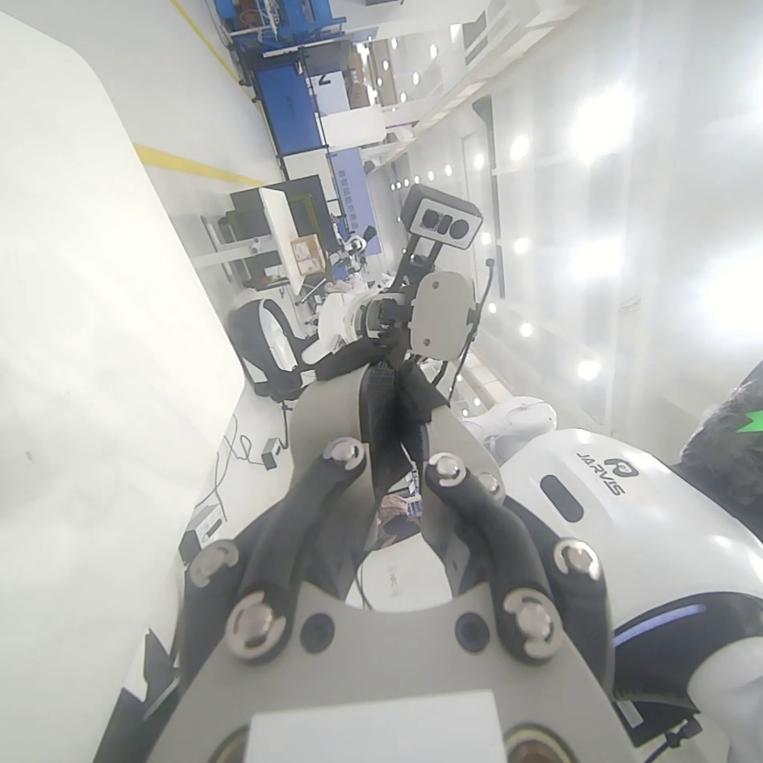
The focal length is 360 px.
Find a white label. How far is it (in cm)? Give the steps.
Location: (384, 739)
Opposite edges: (244, 747), (504, 747)
Size in the image = 504 - 244 = 260 px
Actual size: about 3.4 cm
Depth = focal length * actual size / size in the image = 360 * 3.4 / 260 = 4.7 cm
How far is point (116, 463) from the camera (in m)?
0.401
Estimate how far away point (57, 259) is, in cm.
40.3
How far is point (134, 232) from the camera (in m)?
0.565
